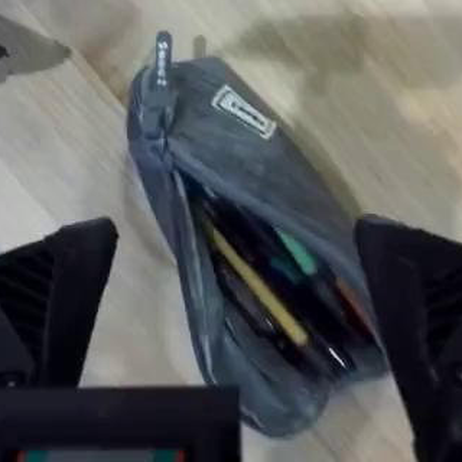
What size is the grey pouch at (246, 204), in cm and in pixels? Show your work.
Physical size ~ 22.8 cm
Edges: (200, 59), (316, 419)
Size in the image = sqrt((316 - 200)**2 + (419 - 59)**2) = 378 px
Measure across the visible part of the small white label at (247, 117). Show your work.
Physical size ~ 3.8 cm
Edges: (217, 93), (271, 136)
Size in the image = sqrt((271 - 217)**2 + (136 - 93)**2) = 69 px
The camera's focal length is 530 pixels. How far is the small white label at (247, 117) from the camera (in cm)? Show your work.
Depth = focal length * physical size / size in the image = 530 * 3.8 / 69 = 29.2 cm
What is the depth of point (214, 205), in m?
0.307
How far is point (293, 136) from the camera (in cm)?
33.5
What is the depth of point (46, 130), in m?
0.351
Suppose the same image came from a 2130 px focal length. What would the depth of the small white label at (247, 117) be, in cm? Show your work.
Depth = focal length * physical size / size in the image = 2130 * 3.8 / 69 = 117.3 cm
